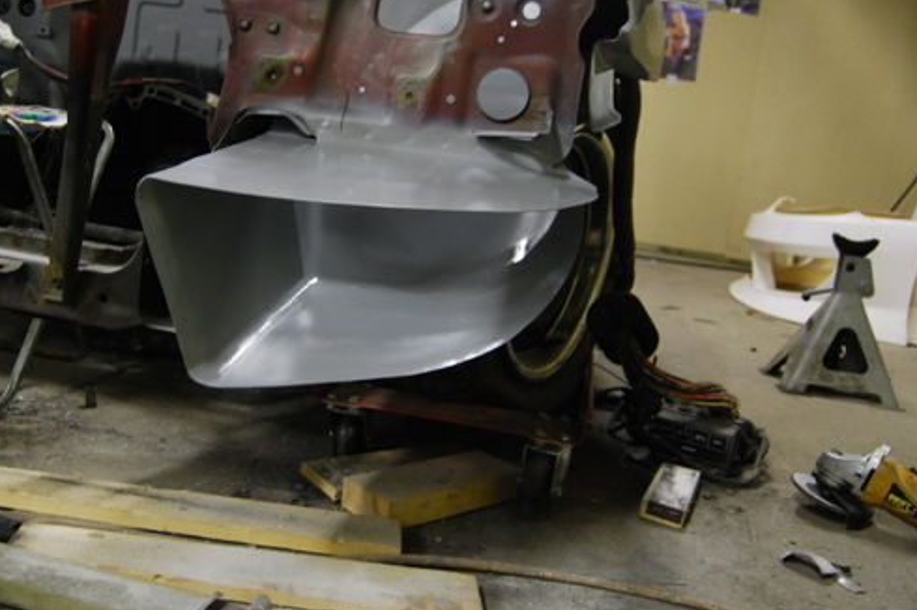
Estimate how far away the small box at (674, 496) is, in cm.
115.5
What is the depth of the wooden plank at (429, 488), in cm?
107.7
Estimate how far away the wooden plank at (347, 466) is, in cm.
114.1
